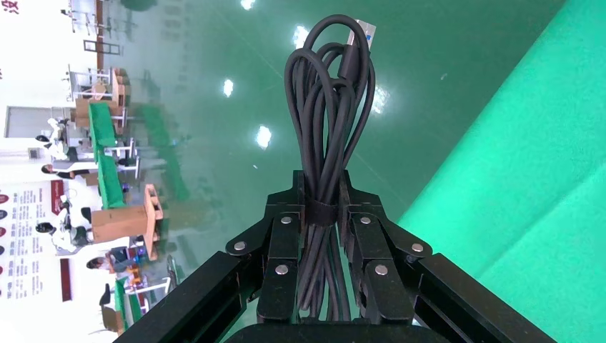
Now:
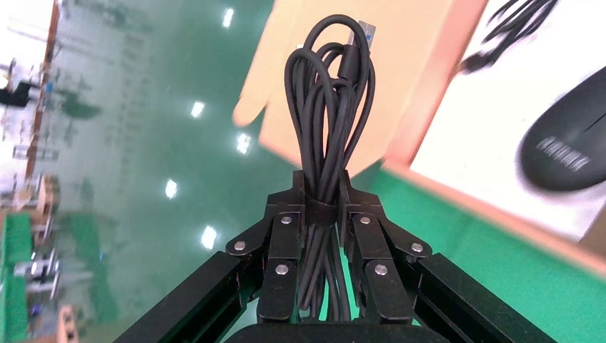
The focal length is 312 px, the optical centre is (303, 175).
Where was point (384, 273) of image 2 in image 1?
on the gripper
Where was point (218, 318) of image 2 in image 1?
on the gripper
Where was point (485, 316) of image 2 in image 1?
on the gripper
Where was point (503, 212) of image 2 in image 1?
out of view
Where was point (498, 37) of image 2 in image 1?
out of view
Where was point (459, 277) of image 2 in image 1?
on the gripper
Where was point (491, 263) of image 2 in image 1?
out of view
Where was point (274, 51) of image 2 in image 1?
out of view
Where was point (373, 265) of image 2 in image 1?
on the gripper
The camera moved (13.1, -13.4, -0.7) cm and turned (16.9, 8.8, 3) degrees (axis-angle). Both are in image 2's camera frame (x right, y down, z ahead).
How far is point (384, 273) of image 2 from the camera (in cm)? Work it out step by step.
Match in image 1: it moves with the camera, so can't triangulate
Depth by eye ≈ 9.3 cm
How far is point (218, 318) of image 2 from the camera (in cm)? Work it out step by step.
Match in image 1: it moves with the camera, so can't triangulate
Depth by eye ≈ 9.4 cm
